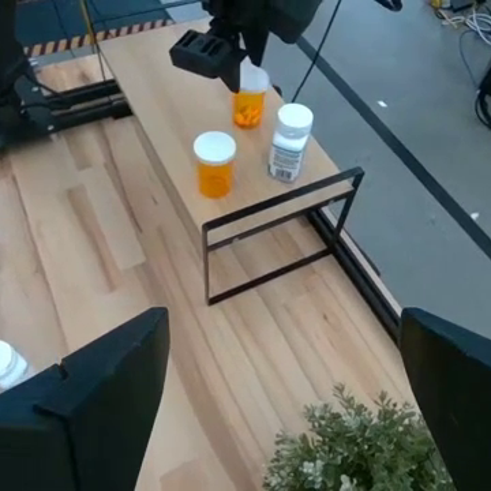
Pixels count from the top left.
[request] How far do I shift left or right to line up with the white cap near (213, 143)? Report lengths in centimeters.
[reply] Left 4.8 cm
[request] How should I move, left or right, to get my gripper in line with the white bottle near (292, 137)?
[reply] Right
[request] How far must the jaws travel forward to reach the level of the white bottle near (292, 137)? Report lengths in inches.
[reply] About 15.8 in
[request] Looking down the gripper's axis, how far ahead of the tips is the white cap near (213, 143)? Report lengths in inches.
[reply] About 15.3 in
